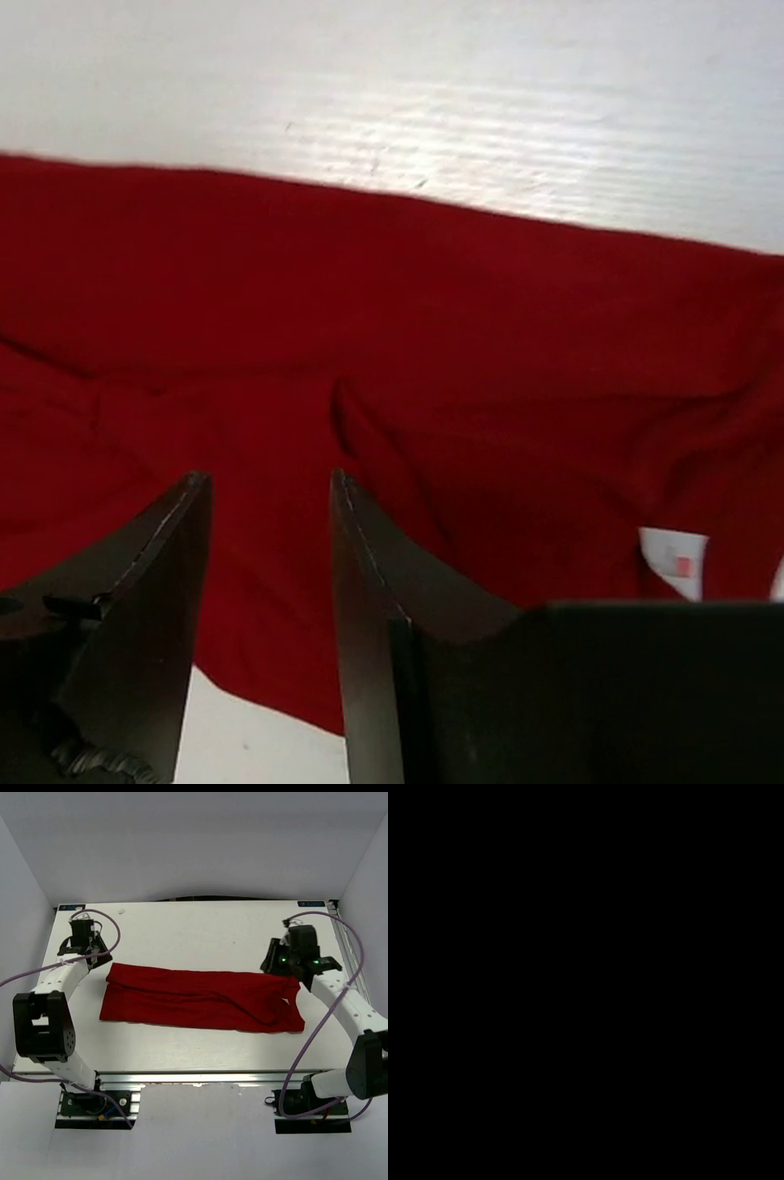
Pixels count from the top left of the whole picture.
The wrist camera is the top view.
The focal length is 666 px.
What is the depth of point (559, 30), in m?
0.222
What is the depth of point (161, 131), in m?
0.270
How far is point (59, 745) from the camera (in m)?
0.061
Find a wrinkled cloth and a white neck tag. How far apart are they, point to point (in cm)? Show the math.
Wrinkled cloth: pixel (178, 288), depth: about 27.1 cm
White neck tag: pixel (674, 556), depth: about 23.4 cm
Offset in the image plane: about 20.9 cm
Depth offset = 27.1 - 23.4 = 3.7 cm
Straight-line distance = sqrt(offset in the image plane^2 + depth offset^2) = sqrt(20.9^2 + 3.7^2) = 21.2 cm
